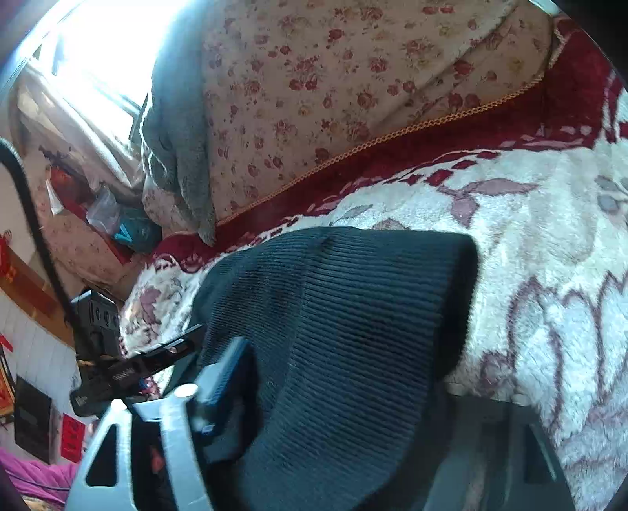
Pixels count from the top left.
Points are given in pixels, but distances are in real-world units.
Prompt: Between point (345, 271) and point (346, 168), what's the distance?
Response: 0.303 m

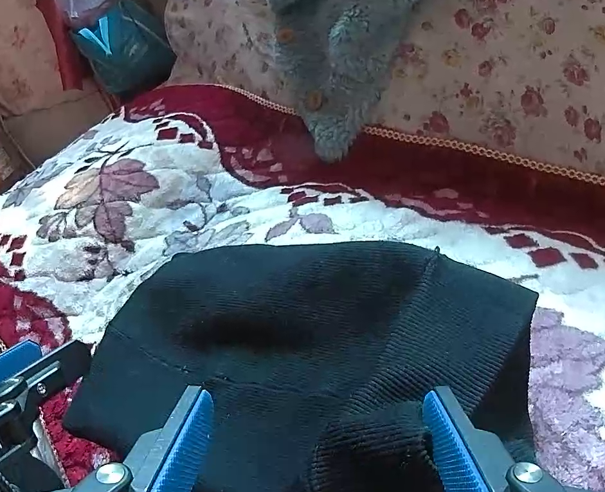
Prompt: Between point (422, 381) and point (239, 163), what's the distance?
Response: 0.469 m

